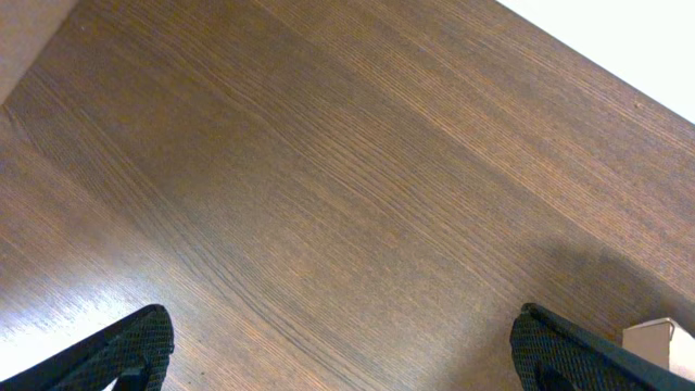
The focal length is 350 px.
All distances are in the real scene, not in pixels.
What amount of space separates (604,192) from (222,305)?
0.410 m

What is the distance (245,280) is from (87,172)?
0.218 meters

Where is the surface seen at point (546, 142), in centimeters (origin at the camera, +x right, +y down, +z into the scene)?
(20.4, -5.6, 36.1)

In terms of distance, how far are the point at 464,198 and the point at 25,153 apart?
0.489m

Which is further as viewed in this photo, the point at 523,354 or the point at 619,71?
the point at 619,71

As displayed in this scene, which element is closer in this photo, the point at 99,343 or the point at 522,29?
the point at 99,343

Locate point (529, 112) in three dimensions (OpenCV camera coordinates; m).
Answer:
(0.187, -0.088, 0.365)

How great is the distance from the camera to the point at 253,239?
0.372 meters

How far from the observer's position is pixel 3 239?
39.0 cm

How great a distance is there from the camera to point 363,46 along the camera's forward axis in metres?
0.381

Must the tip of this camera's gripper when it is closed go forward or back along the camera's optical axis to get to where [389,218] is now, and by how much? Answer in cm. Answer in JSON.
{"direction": "forward", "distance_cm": 27.0}

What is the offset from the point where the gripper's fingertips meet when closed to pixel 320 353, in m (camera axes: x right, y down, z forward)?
(-0.028, 0.126, 0.264)

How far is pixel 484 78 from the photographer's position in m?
0.370

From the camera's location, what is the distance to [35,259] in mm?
386

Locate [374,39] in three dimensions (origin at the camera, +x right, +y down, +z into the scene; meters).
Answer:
(0.027, -0.171, 0.381)

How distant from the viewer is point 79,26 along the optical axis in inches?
15.87

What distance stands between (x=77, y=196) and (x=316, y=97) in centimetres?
28.7

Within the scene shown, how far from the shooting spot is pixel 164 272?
37.6 centimetres

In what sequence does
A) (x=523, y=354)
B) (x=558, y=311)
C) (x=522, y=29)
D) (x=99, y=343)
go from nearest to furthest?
(x=99, y=343) < (x=523, y=354) < (x=558, y=311) < (x=522, y=29)

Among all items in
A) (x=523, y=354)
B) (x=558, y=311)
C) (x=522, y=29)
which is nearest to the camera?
(x=523, y=354)

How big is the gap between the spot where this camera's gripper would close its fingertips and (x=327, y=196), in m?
0.279

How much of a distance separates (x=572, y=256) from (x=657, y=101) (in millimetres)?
182

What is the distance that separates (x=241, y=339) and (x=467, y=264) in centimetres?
24.5

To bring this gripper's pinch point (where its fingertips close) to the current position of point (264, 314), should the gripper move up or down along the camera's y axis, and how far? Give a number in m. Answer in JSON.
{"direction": "down", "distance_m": 0.088}

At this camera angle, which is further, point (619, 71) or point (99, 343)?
point (619, 71)

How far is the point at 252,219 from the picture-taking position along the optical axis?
0.374 meters

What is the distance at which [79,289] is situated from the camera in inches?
14.98
